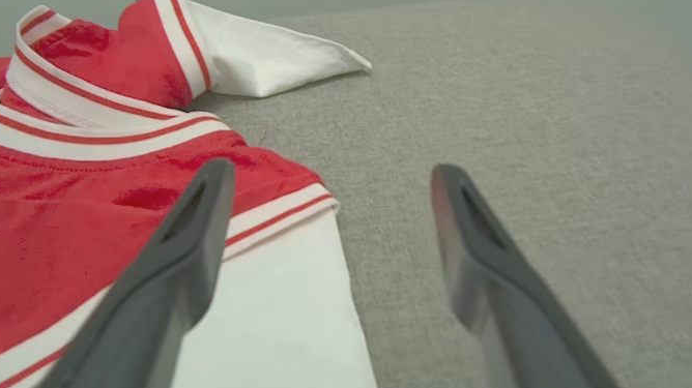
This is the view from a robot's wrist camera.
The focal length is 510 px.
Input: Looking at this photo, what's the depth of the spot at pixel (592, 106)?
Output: 11.1 in.
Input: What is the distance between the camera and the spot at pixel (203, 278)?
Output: 3.4 in.
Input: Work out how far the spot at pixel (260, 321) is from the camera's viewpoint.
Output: 7.1 in.
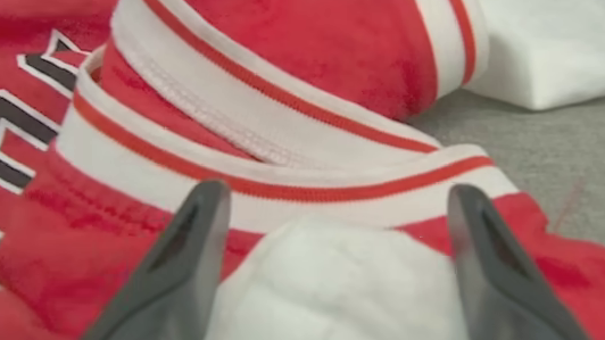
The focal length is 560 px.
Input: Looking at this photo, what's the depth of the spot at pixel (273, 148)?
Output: 5.5 in.
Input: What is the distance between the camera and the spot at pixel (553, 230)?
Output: 5.7 in.
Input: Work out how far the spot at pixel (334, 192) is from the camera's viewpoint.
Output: 5.2 in.
